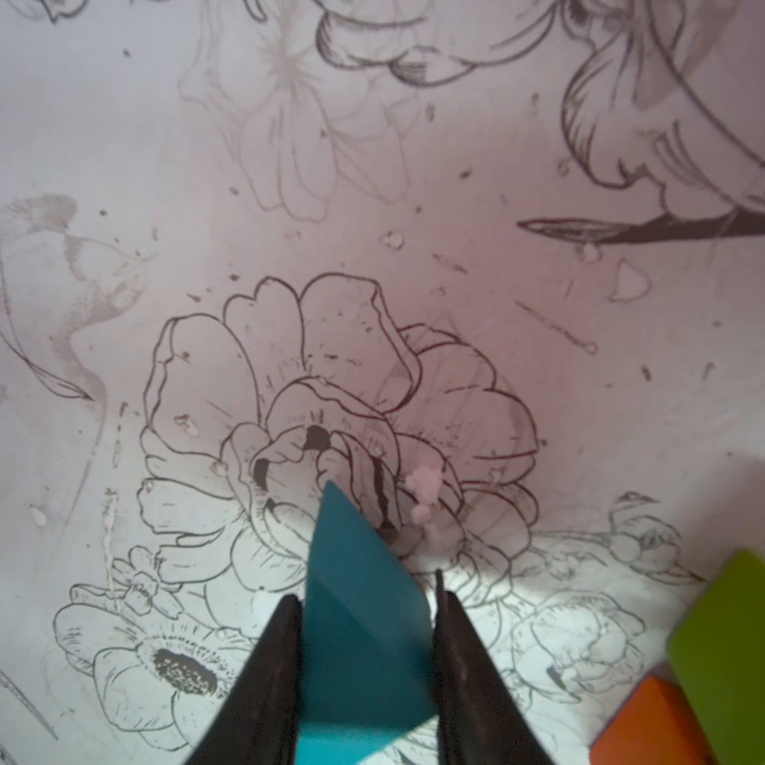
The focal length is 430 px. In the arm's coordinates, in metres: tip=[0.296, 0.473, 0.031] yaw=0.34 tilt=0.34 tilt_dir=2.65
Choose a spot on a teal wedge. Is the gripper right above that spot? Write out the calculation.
Teal wedge: at (362, 652)
Spot straight below the gripper: (368, 620)
Offset right in the image ~ 0.001 m
Offset up in the image ~ 0.004 m
Image right, in the arm's axes = (cos(yaw), sin(yaw)) = (cos(0.34), sin(0.34)) = (0.943, 0.333)
Image up, in the arm's axes = (-sin(yaw), cos(yaw)) = (-0.333, 0.943)
Move = offset right * image right + offset up * image up = 0.001 * (0.943, 0.333) + 0.004 * (-0.333, 0.943) = (0.000, 0.004) m
New position = tip + move = (0.296, 0.473) + (0.000, 0.004) = (0.296, 0.477) m
Length of the move = sqrt(0.000**2 + 0.004**2) = 0.004 m
Lined up (within 0.02 m)? 0.004 < 0.02, so yes
